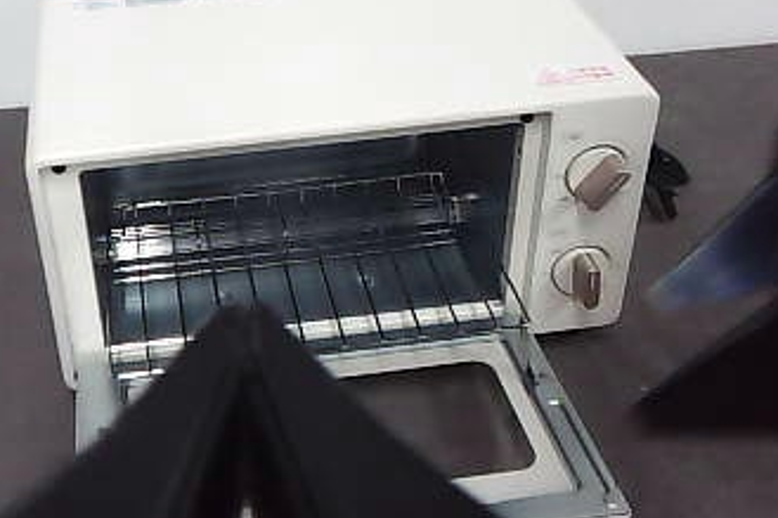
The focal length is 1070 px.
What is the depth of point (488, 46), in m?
0.66
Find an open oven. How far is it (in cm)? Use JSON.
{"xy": [329, 166], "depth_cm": 82.1}
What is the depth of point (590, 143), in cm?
61.2
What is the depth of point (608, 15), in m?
1.04
